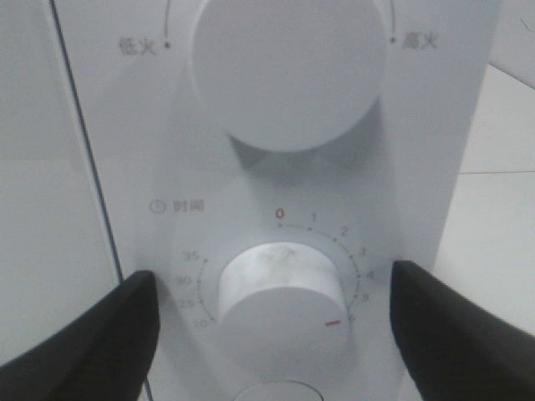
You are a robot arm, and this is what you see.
Seen from my wrist camera, is the larger white power knob at <289, 67> above or below my line, and how far? A rough figure will do.

7 centimetres up relative to the gripper axis.

Estimate depth: the larger white power knob at <289, 67>. A rough figure will do.

I'd estimate 8 centimetres.

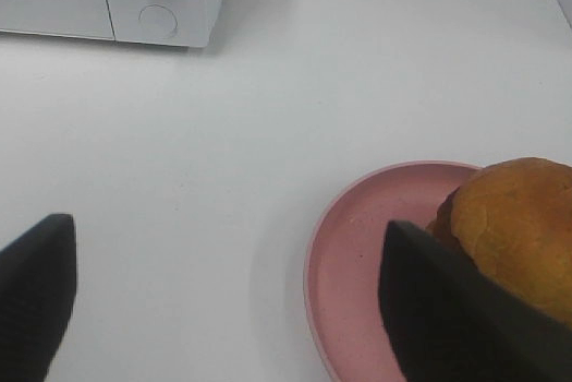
Estimate depth: the round pink plate at <353, 242>. A rough figure will do.

I'd estimate 38 centimetres.

